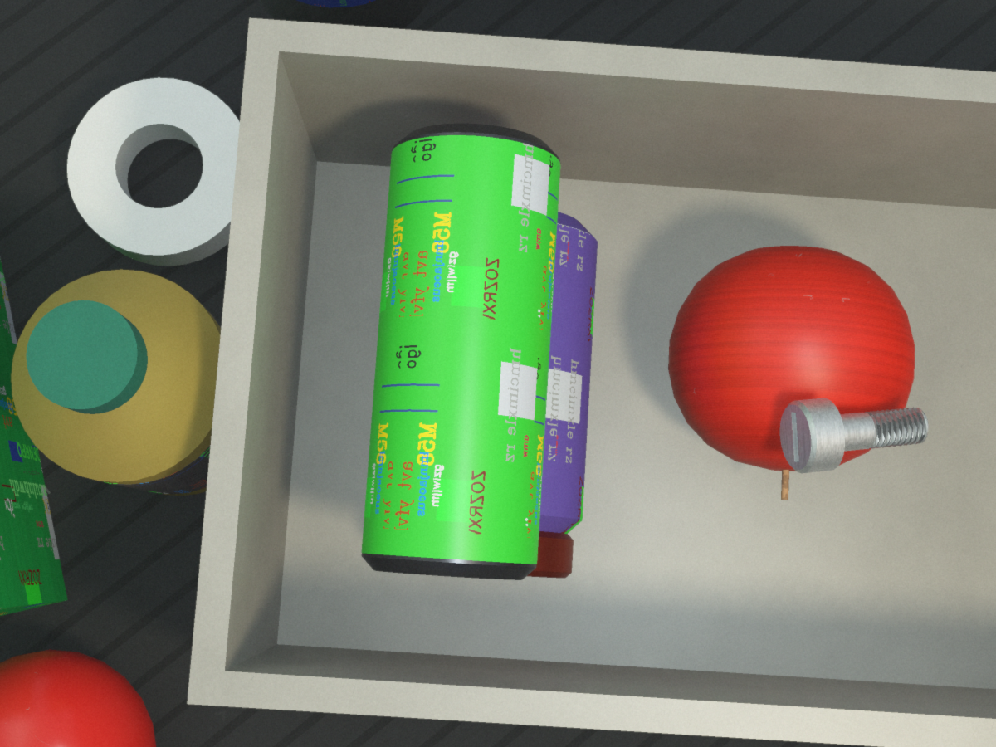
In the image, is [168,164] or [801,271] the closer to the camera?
[801,271]

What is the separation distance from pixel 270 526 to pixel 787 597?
19.1cm

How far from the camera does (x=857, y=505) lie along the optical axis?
51.9cm

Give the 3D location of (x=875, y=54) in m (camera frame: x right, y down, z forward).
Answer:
(0.148, -0.125, 0.545)

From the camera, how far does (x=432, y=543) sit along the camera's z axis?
396mm

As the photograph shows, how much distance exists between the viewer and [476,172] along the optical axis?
41.0 centimetres

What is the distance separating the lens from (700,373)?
46.0 centimetres

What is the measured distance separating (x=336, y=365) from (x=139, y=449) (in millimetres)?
123

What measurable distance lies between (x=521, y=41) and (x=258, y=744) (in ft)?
0.874

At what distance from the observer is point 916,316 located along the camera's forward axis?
52.9cm

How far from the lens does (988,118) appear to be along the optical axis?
43.2 cm

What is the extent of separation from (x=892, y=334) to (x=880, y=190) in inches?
3.49

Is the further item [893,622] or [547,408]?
[893,622]

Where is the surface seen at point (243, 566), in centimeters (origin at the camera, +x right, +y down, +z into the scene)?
(-7.5, 5.7, 41.2)

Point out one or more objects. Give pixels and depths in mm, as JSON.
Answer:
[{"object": "can", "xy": [462, 354], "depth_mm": 403}]

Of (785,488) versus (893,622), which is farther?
(893,622)

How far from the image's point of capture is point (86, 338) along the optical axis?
0.379 metres

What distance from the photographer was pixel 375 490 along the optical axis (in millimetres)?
411
